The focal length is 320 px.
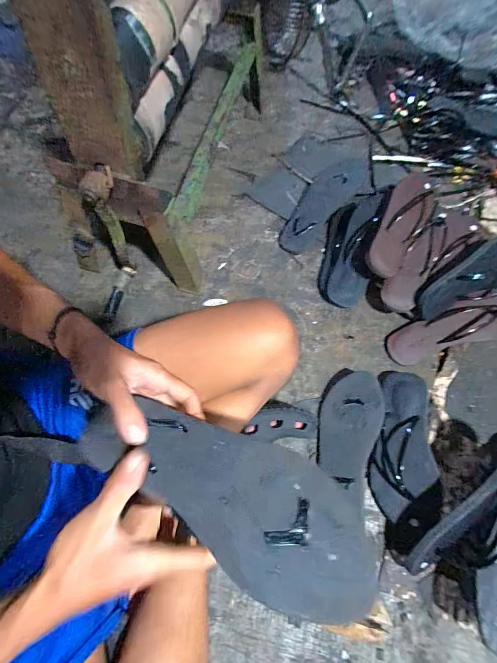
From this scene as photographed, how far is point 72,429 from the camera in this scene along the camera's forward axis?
1.228ft

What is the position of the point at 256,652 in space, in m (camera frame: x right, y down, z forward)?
(0.012, 0.465, 0.437)

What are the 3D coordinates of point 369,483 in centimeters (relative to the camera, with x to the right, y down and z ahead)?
(19.9, 25.4, 51.6)

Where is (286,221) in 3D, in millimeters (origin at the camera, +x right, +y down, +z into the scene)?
(85, -245, 740)

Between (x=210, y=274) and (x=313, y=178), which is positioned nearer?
(x=210, y=274)

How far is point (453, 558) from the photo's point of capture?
442 millimetres

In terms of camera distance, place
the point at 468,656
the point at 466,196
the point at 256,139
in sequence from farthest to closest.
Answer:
the point at 256,139, the point at 466,196, the point at 468,656

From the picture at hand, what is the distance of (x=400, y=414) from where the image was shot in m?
0.555

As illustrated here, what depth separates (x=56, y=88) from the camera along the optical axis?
386 mm

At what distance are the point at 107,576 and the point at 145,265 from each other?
1.893ft

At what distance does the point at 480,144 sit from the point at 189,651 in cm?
115.3

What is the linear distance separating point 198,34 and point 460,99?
28.28 inches

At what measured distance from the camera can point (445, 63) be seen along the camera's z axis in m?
0.978

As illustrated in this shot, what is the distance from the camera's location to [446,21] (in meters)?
0.943

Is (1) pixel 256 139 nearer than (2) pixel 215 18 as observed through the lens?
No

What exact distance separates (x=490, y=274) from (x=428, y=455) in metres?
0.375

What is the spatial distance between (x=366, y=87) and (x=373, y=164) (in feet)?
1.087

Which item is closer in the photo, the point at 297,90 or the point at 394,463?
the point at 394,463

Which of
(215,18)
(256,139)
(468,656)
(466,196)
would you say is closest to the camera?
(468,656)

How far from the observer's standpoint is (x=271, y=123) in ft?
3.000

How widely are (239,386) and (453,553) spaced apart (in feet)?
1.317

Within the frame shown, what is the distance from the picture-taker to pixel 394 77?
39.05 inches

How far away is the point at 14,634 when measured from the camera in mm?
223
